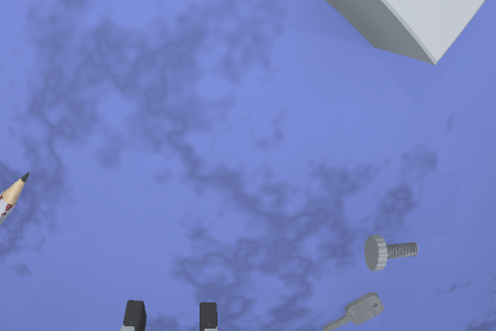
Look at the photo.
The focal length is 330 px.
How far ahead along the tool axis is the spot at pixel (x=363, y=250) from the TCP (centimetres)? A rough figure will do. Measured along the approach axis, the fingertips are short of the spot at pixel (x=363, y=250) by 5 cm.
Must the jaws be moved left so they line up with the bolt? no
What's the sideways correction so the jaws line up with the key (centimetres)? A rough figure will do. To be in line with the key, the fingertips should slide 11 cm right.
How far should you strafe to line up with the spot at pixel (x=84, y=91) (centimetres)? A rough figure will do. Taken left-right from the claw, the spot at pixel (x=84, y=91) is located 4 cm left.
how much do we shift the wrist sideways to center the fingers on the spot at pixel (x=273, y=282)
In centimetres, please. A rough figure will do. For the fingers to line up with the spot at pixel (x=273, y=282), the hand should shift 5 cm right.
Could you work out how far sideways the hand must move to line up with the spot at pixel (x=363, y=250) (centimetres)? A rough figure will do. Seen from the wrist camera, the spot at pixel (x=363, y=250) is offset from the fingertips by 10 cm right.
